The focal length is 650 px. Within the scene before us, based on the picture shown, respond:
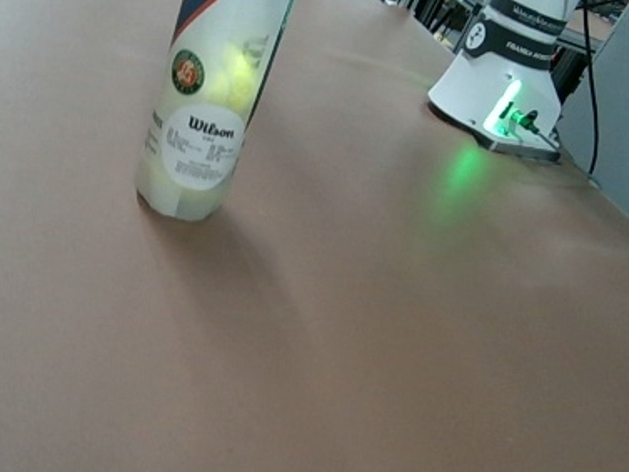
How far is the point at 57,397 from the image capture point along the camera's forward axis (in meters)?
0.333

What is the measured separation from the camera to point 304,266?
1.745 feet

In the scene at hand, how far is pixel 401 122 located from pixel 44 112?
1.647 feet

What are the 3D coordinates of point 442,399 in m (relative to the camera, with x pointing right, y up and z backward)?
(0.091, -0.117, -0.462)

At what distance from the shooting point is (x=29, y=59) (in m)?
0.644

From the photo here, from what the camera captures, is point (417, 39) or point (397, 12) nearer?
point (417, 39)

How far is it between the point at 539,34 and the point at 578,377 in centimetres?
54.1

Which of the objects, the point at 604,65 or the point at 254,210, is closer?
the point at 254,210

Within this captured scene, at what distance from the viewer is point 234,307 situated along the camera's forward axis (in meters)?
0.452

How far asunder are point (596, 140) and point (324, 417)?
820 millimetres

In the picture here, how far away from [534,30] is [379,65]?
269 millimetres

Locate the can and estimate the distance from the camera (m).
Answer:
(221,75), 0.446 m

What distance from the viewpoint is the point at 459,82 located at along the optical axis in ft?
3.220

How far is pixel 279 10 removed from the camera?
437 millimetres

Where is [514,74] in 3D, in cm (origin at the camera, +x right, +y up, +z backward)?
(27.8, 22.5, -94.6)

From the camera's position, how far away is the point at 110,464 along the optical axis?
0.313 meters

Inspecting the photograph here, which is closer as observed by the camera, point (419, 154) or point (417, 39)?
point (419, 154)

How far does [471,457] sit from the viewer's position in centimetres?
42.4
